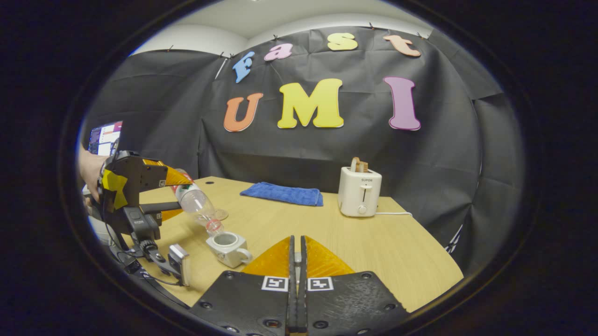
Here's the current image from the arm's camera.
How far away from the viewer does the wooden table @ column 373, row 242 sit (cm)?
32.3 cm, roughly.
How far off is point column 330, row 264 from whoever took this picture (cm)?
Approximately 9.2 cm.
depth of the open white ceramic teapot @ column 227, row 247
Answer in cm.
Somewhere near 20.6 cm.
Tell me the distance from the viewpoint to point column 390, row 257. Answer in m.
Around 0.253 m.
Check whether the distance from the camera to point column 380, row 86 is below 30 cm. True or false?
false
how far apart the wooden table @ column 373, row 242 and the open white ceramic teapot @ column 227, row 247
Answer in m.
~0.330 m
